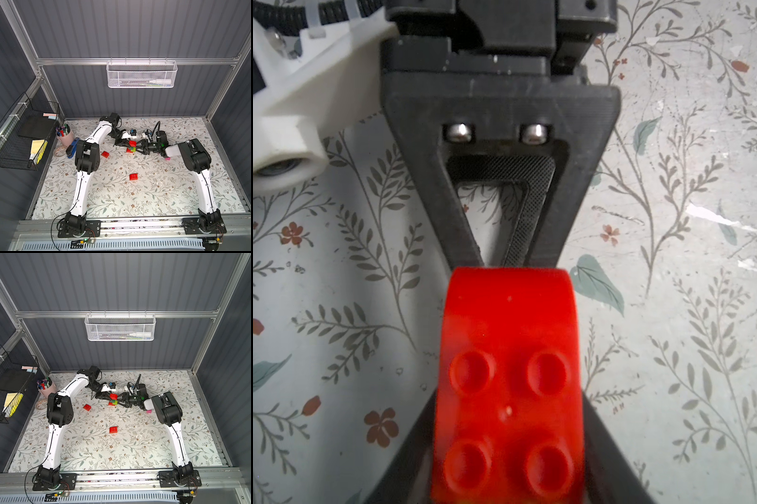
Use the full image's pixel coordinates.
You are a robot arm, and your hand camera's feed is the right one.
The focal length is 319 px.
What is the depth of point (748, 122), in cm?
19.0
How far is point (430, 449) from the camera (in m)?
0.070
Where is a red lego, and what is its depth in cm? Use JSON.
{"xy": [510, 378], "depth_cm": 7.1}
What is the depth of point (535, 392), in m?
0.069
